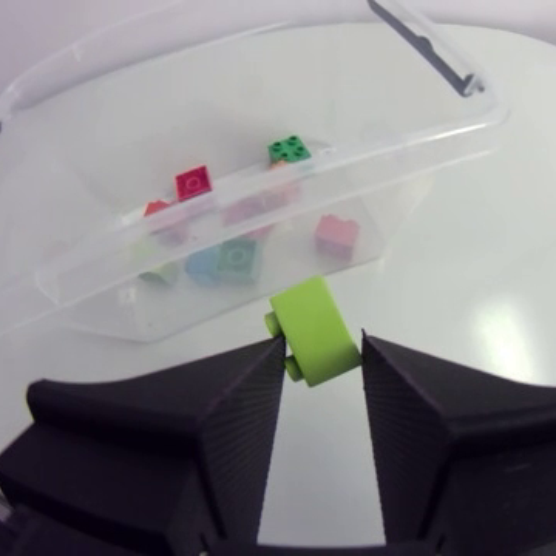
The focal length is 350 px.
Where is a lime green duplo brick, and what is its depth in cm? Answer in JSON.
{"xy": [308, 322], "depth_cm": 11.1}
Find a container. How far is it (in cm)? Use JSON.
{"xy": [142, 122], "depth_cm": 24.2}
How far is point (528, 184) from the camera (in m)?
0.331
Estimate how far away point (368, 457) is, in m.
0.226
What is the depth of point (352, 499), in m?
0.213
